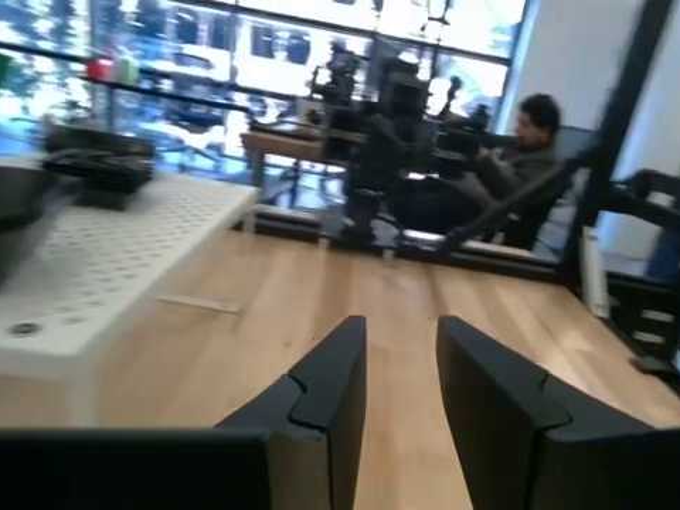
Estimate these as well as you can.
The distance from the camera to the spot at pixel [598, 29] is 134.7 inches.
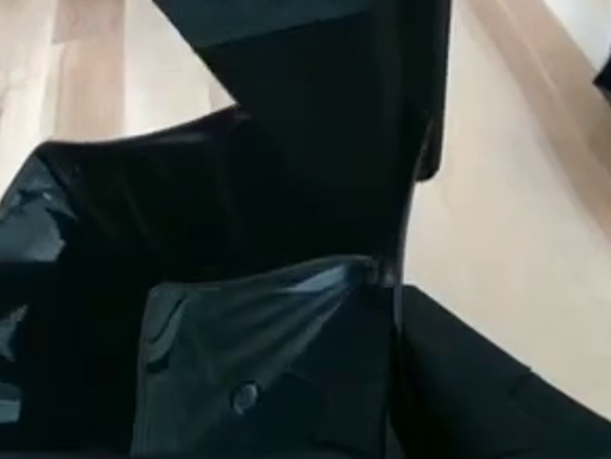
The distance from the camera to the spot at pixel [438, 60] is 4.5 inches.
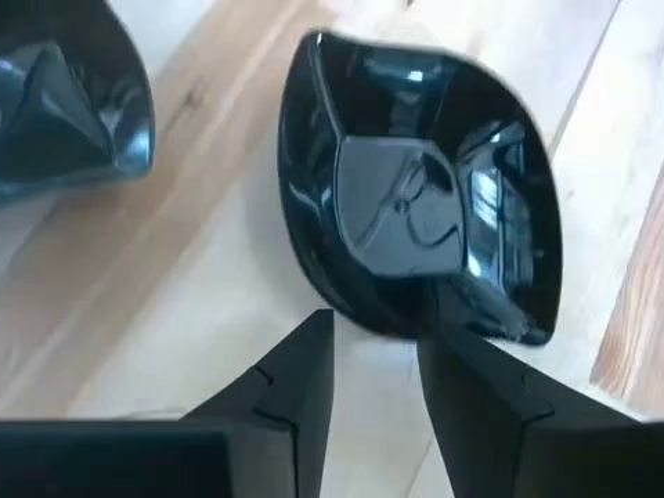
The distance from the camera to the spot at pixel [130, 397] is 4.9 inches.
